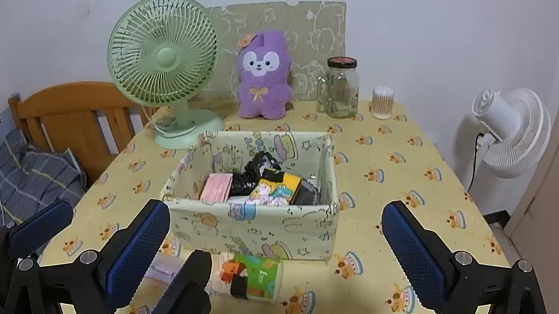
For a person standing opposite the camera and facing it, which side of the purple plush toy is the green desk fan on from their point of view, right or left?
A) right
B) left
A
If the purple plush toy were shoved straight away from the green desk fan, which way would it slide in the camera's view, left or right?
A) left
B) right
B
Subtracting the camera distance of the green desk fan from that of the purple plush toy, is the result negative or positive?
A) positive
B) negative
A
Making a collage where they overlap and the real depth order is kept, which of the green desk fan or the purple plush toy goes behind?
A) the green desk fan
B) the purple plush toy
B
